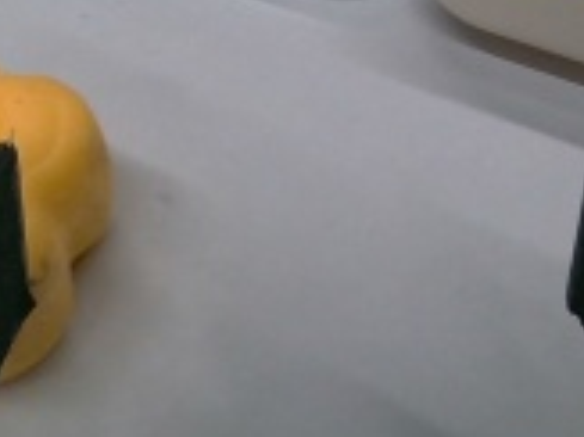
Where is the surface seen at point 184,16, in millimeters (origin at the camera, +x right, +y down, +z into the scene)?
(-27, -50, 187)

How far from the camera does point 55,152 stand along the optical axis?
0.400 feet

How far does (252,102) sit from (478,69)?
0.05 meters

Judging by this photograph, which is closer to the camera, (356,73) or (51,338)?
(51,338)

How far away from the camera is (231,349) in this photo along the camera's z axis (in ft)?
0.45

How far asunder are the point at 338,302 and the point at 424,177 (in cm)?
3.3

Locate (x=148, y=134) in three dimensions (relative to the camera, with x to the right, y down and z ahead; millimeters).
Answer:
(-31, -18, 165)

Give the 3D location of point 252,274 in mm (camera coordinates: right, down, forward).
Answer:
(-8, 10, 144)

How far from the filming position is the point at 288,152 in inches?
6.36

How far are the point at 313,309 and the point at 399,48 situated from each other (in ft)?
0.23

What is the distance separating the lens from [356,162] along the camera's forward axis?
0.16 metres

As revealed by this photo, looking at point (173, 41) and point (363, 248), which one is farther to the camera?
point (173, 41)

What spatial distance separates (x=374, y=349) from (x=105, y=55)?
0.10 m

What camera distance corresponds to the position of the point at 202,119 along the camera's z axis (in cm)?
16.7

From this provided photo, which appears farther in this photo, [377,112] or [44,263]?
[377,112]

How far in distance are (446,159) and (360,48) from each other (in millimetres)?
37

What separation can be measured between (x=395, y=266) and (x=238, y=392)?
0.122 ft

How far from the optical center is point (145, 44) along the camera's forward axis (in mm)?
182

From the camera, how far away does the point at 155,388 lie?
13.1 centimetres

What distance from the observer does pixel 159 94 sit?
172 mm

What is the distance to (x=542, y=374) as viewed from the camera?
133 mm

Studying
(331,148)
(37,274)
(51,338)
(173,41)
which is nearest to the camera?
(37,274)

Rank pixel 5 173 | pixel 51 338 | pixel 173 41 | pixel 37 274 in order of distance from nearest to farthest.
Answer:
pixel 5 173 → pixel 37 274 → pixel 51 338 → pixel 173 41
